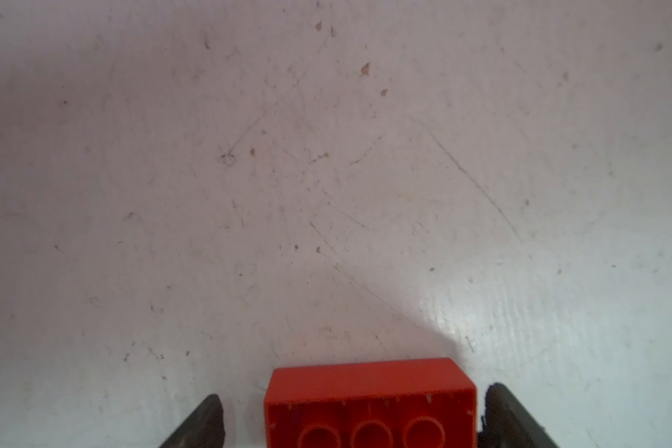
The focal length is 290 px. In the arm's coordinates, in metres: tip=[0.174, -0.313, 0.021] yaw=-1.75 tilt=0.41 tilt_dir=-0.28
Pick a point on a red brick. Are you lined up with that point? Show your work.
Red brick: pixel (370, 429)
Where the gripper would land: (326, 416)
Error right in the picture ≈ 0.014 m
Error up in the picture ≈ -0.002 m
Picture right, in the arm's axes = (cos(yaw), sin(yaw)) = (cos(-1.75), sin(-1.75)) = (-0.178, -0.984)
Picture up, in the arm's axes = (-sin(yaw), cos(yaw)) = (0.984, -0.178)
Move = error right × picture right + error up × picture up = 0.014 × (-0.178, -0.984) + (-0.002) × (0.984, -0.178) = (-0.004, -0.013) m
Goal = tip + move = (0.174, -0.313) + (-0.004, -0.013) = (0.170, -0.326) m
Length of the move = √((-0.004)² + (-0.013)²) = 0.014 m
Lined up (within 0.02 m)? 0.014 < 0.02, so yes
